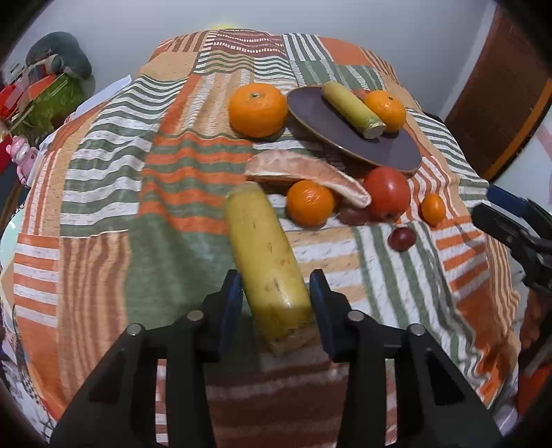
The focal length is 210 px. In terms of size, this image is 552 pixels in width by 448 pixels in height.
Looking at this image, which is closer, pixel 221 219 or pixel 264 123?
pixel 221 219

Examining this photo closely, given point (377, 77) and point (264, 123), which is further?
point (377, 77)

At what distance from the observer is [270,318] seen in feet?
0.323

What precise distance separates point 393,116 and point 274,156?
0.607 feet

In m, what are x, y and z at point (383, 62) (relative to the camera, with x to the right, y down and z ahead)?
(0.303, -0.456, 0.420)

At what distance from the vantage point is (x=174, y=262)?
0.383 ft

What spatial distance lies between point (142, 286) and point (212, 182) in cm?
10.1

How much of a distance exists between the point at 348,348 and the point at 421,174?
0.803ft

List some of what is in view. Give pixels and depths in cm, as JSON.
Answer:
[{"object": "long yellow banana-like fruit", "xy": [266, 255], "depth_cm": 11.1}]

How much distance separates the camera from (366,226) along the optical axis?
0.169 m

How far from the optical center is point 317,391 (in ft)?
0.295

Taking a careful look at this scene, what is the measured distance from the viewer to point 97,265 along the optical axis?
4.96 inches

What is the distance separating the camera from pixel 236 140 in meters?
0.204

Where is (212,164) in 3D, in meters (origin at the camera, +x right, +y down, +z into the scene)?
(-0.059, -0.052, 0.182)

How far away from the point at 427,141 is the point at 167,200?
1.244 ft

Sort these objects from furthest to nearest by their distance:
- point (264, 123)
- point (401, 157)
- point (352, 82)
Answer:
point (352, 82)
point (401, 157)
point (264, 123)

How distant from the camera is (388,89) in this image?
1.190 ft

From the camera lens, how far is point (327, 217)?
0.159m
